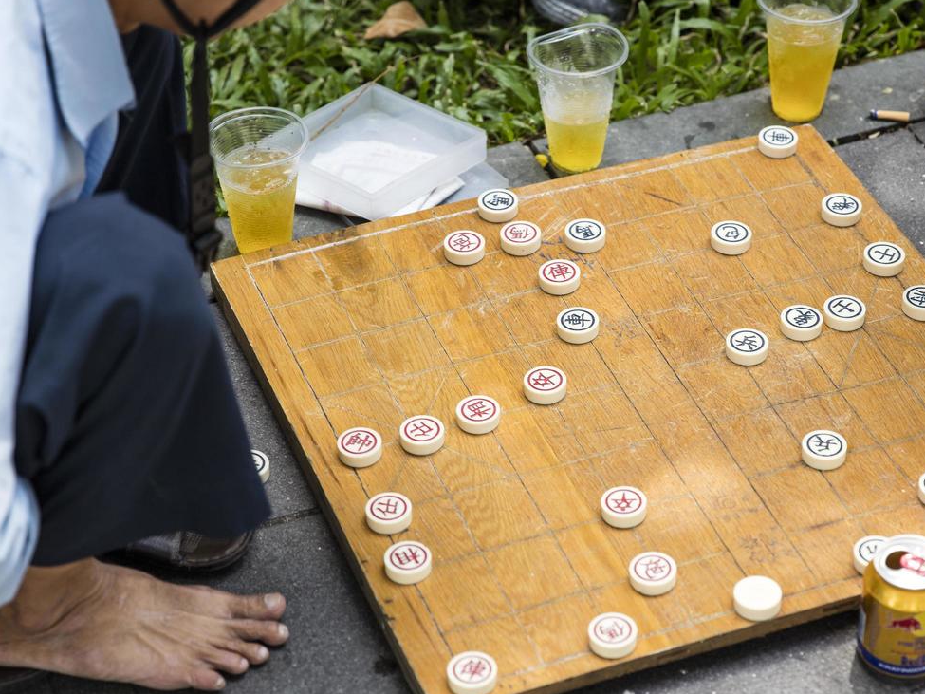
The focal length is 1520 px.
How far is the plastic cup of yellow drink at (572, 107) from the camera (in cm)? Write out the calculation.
Endpoints: (577, 24), (577, 173)
Actual size ≈ 35.0 cm
Size in pixels = 173 − 24 = 149 px
Distance from the camera = focal length × actual size / size in pixels = 1520 × 35.0 / 149 = 357.0 cm
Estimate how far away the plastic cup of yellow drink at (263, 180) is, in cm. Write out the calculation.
Endpoints: (257, 108), (257, 251)
Actual size ≈ 31.2 cm
Size in pixels = 251 − 108 = 143 px
Distance from the camera = focal length × actual size / size in pixels = 1520 × 31.2 / 143 = 331.6 cm
